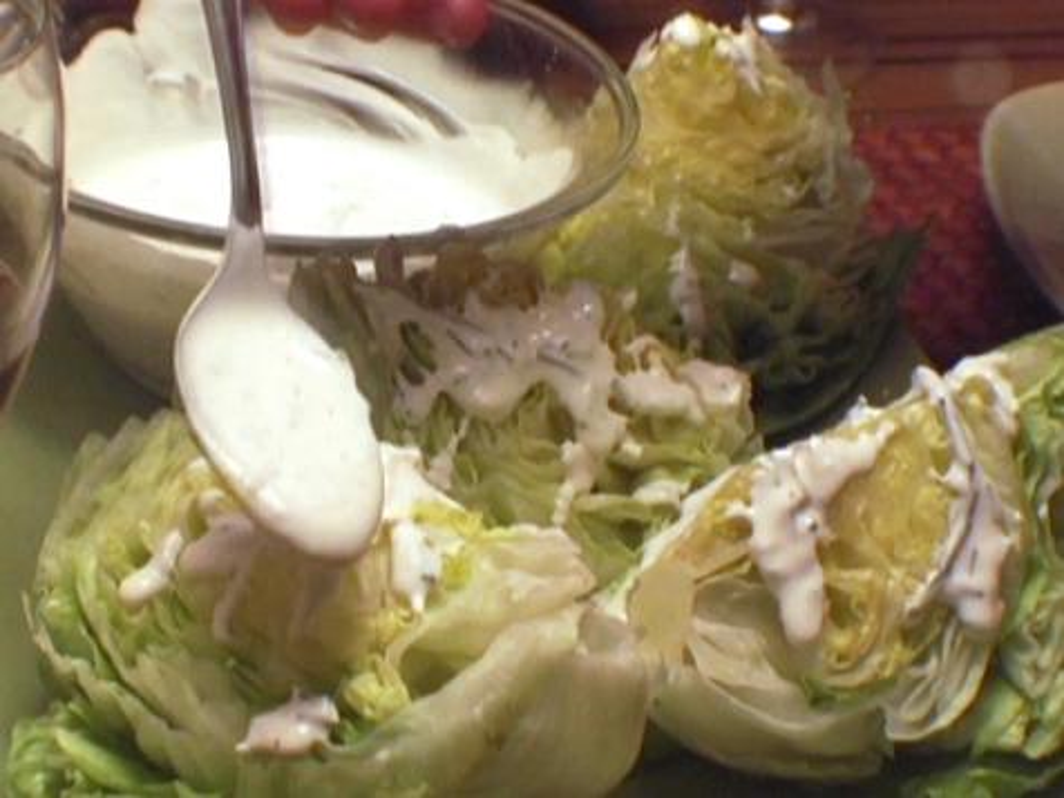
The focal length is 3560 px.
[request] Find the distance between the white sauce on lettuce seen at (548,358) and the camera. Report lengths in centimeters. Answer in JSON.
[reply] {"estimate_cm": 86.0}
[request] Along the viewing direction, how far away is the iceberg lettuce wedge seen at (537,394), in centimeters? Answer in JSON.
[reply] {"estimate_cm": 85.8}
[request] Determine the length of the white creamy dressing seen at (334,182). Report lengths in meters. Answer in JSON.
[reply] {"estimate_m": 0.138}
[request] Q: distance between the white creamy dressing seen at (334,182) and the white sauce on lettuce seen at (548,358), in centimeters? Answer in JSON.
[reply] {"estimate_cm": 14.6}
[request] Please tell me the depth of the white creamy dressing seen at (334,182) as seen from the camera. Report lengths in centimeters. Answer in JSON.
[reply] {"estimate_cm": 98.4}
